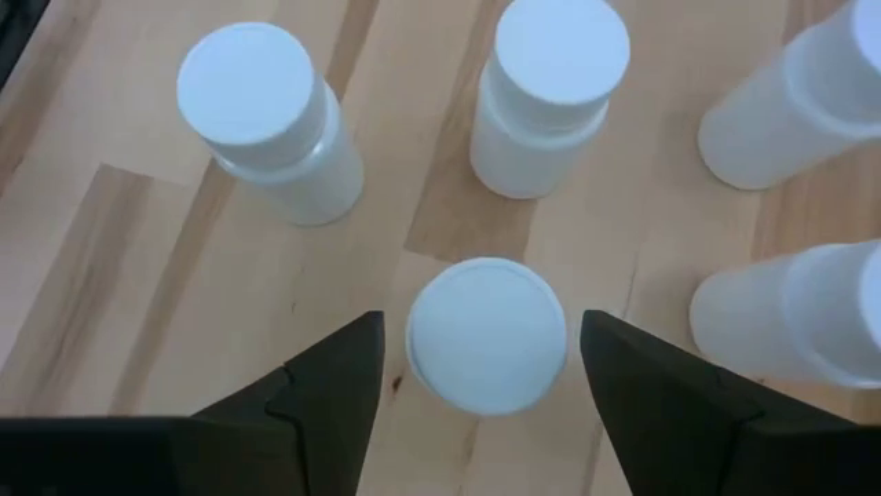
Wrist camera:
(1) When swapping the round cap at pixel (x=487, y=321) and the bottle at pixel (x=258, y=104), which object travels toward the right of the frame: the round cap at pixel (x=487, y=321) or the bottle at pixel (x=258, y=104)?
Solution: the bottle
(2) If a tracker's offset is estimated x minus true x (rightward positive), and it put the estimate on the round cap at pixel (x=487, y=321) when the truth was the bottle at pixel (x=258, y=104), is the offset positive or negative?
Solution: positive
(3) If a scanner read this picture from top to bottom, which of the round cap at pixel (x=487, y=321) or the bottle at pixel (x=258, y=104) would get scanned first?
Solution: the bottle
